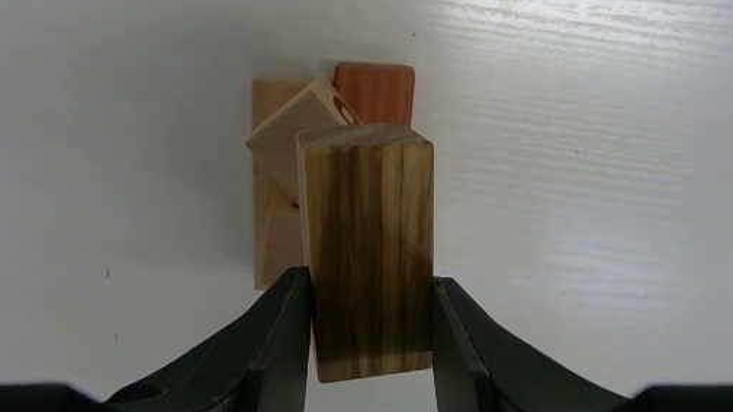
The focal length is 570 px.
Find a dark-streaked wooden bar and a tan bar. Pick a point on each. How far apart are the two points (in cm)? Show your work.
Dark-streaked wooden bar: pixel (369, 227), depth ~ 12.8 cm
Tan bar: pixel (275, 216), depth ~ 22.8 cm
Offset in the image plane ~ 3.9 cm
Depth offset = 22.8 - 12.8 = 10.0 cm
Distance = sqrt(offset in the image plane**2 + depth offset**2) = sqrt(3.9**2 + 10.0**2) = 10.7 cm
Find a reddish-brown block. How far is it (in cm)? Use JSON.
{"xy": [375, 89], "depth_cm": 20.9}
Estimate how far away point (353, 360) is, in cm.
13.9
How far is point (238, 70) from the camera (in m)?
0.22
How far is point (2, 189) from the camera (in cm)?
24.3
